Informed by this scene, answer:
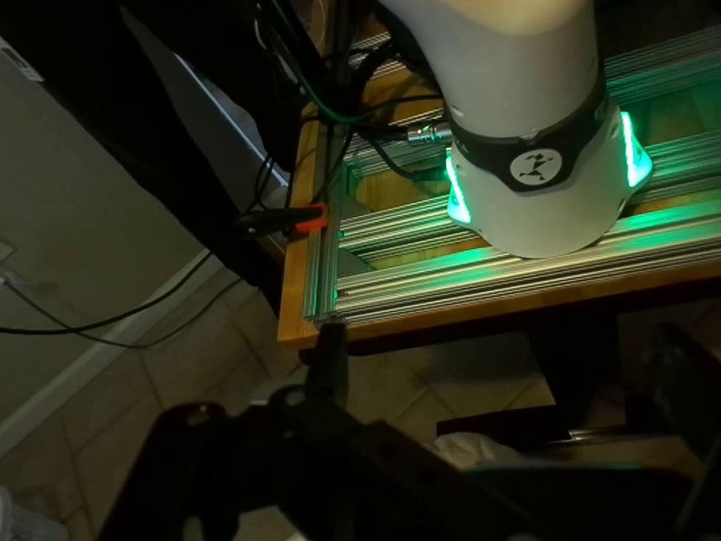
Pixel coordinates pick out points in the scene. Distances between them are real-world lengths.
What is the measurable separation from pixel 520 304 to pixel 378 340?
0.523 feet

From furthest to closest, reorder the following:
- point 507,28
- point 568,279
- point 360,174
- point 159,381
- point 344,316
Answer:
point 159,381 → point 360,174 → point 344,316 → point 568,279 → point 507,28

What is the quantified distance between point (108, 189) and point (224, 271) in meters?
0.457

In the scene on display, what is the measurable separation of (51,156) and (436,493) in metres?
1.510

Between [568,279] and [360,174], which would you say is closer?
[568,279]

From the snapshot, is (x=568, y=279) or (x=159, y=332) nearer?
(x=568, y=279)

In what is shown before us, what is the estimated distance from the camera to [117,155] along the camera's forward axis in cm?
108.2

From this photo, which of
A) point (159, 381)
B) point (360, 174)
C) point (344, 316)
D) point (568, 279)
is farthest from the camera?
point (159, 381)

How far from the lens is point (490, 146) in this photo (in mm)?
391

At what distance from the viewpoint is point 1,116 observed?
1258 mm

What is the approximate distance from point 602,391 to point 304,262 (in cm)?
47.1

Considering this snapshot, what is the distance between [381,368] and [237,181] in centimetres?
72.8

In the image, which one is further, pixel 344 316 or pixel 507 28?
pixel 344 316

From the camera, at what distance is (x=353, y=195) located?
0.633 m

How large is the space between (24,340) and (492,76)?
1.668m

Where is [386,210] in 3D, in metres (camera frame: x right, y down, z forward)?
(0.028, -0.064, 0.588)

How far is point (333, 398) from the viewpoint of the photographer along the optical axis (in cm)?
12.6

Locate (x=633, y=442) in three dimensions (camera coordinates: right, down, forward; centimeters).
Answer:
(53.7, 33.8, 105.2)

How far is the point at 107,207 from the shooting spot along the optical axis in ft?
4.941

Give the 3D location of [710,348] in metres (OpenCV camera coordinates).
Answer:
(0.712, 0.158, 1.079)

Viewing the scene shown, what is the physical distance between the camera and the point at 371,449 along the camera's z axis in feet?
0.303

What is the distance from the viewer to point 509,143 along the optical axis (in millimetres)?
381

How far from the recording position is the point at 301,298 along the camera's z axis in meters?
0.605
